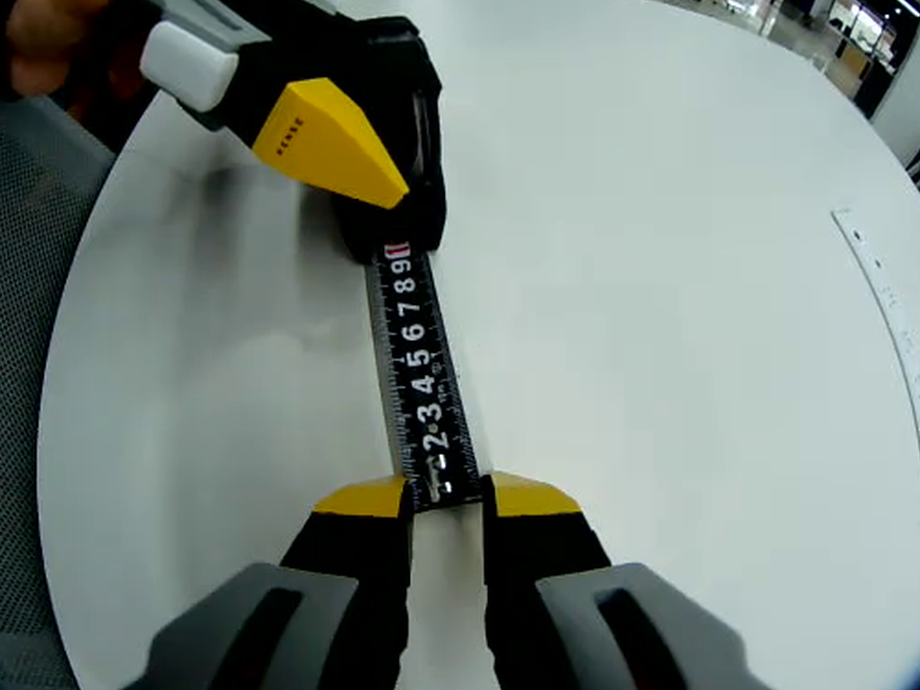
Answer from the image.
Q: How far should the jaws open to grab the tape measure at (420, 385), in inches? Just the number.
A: 1.0
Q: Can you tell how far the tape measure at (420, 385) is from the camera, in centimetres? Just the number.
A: 12.5
